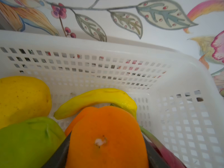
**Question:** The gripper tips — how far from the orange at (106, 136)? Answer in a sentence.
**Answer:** The Euclidean distance from the gripper fingertips to the orange at (106, 136) is 3.5 cm.

